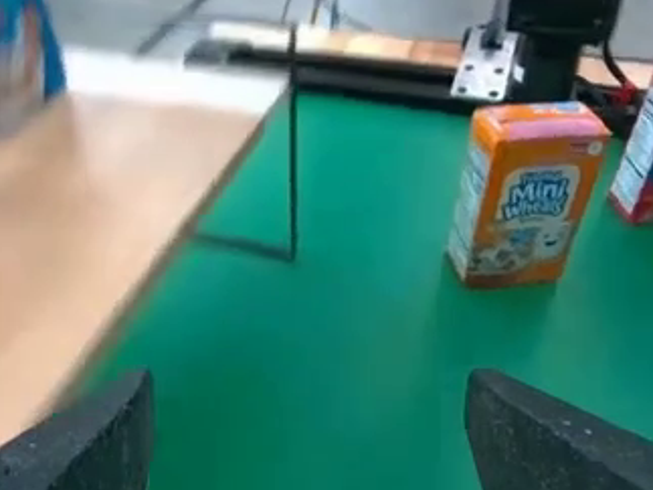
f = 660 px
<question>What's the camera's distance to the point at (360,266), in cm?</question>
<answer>50.1 cm</answer>
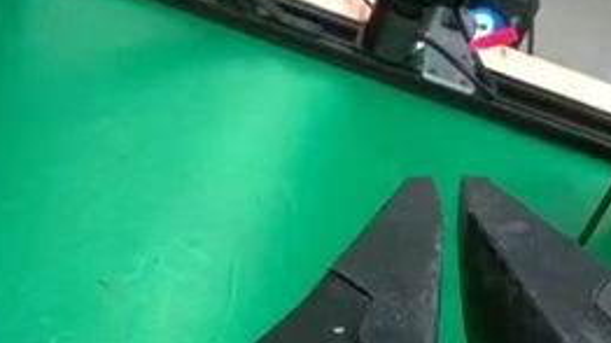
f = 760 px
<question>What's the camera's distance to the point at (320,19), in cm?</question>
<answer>71.3 cm</answer>
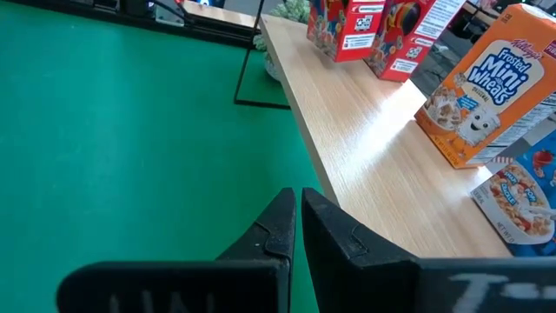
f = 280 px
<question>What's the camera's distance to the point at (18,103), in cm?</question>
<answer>32.6 cm</answer>
